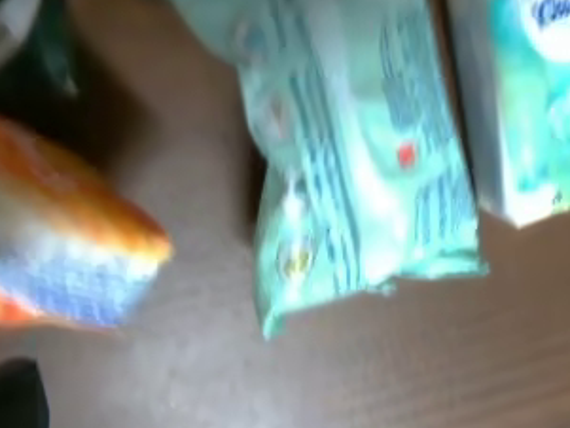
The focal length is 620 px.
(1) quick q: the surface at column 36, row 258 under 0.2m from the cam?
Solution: yep
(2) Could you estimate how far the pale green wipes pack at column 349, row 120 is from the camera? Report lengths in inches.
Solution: 6.0in
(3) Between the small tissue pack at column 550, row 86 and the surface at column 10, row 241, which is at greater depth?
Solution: the small tissue pack at column 550, row 86
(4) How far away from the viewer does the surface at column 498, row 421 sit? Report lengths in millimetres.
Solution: 235mm
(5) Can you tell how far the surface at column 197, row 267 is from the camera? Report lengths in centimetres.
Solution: 19.5cm
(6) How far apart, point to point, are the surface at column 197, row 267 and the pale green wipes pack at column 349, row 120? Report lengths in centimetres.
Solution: 7.2cm
